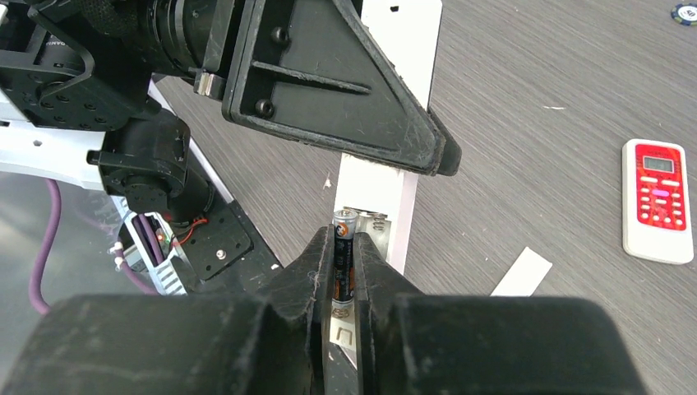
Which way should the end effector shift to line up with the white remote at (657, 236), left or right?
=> right
